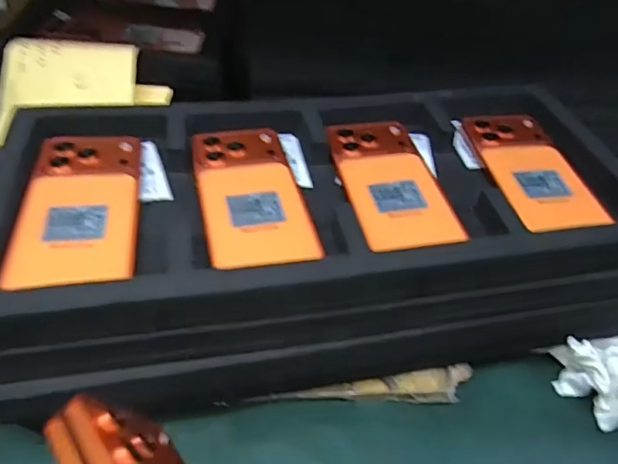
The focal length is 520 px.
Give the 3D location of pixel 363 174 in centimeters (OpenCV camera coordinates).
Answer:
(4.5, -4.7, 42.7)

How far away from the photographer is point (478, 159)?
45.1 cm

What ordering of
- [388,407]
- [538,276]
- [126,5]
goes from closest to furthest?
[538,276], [388,407], [126,5]

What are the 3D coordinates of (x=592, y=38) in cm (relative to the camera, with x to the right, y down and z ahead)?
(35.1, -24.0, 63.6)

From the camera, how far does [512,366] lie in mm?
455

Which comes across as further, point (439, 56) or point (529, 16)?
point (439, 56)

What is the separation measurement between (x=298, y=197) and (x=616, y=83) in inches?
18.59

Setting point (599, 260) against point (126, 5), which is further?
point (126, 5)

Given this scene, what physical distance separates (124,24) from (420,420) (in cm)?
51.4

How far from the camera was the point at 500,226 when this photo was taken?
38.4cm

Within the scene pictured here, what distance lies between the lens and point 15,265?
32.5cm

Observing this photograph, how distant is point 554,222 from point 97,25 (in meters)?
0.505

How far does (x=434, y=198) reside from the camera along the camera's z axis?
407mm

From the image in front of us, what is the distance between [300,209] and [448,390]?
0.194 meters

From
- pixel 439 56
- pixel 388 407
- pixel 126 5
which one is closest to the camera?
pixel 388 407

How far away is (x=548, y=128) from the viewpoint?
0.475 m

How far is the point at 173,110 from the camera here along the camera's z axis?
17.70 inches

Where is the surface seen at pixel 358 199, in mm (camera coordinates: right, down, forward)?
(39, -25, 405)

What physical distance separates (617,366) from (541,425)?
0.080m

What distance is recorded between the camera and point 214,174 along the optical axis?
41.2 centimetres

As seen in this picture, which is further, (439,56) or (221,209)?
(439,56)

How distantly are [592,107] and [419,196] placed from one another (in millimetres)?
391

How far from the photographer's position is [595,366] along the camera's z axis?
0.429 metres
